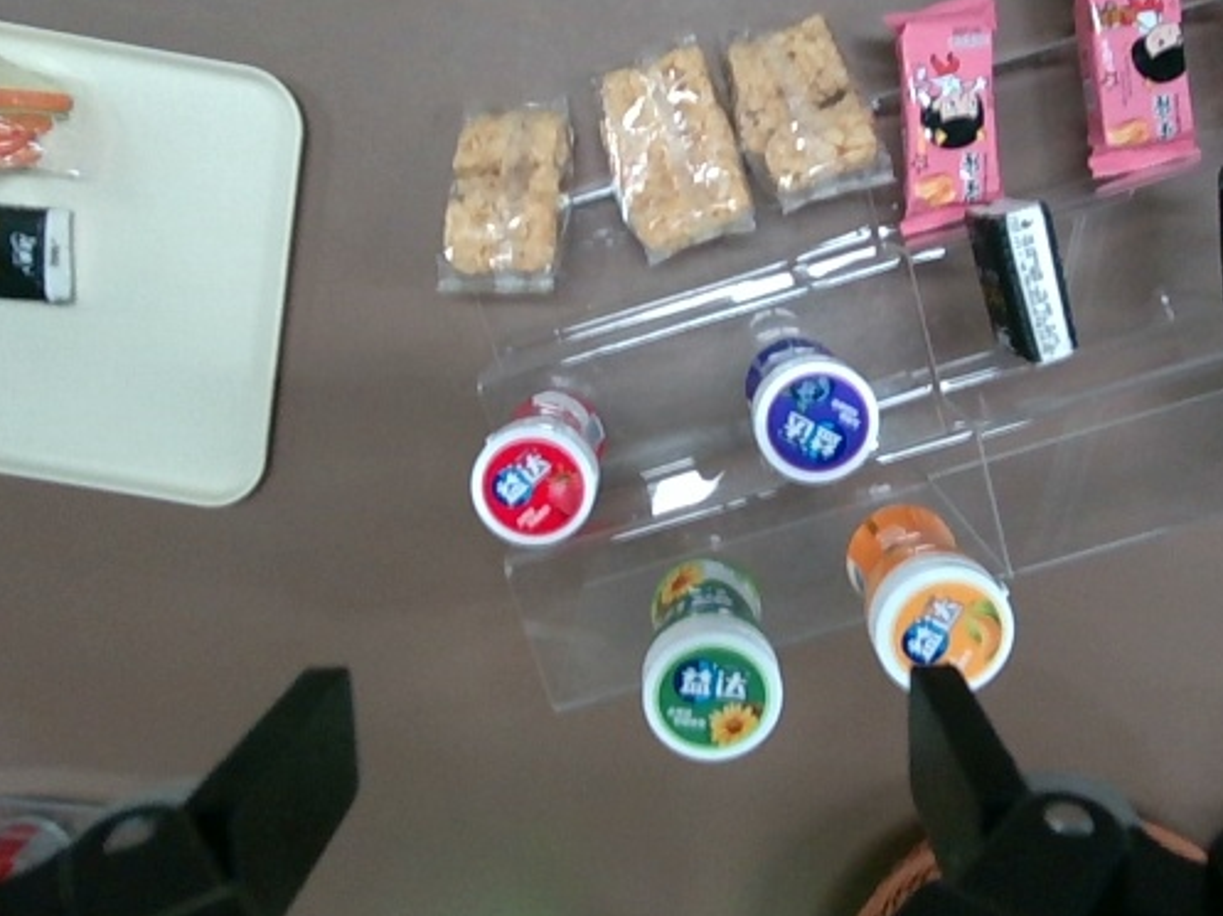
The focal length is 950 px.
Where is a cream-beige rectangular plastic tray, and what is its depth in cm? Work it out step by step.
Position in the image: (134, 390)
Edge pixels: (57, 481), (106, 43)
Size in the image = √((106 - 57)² + (481 - 43)²) = 441 px
Actual size ≈ 26.9 cm
Distance from the camera = focal length · actual size / size in the image = 950 · 26.9 / 441 = 57.9 cm
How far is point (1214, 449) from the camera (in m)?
0.592
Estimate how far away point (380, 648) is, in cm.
60.9
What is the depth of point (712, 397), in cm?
58.4
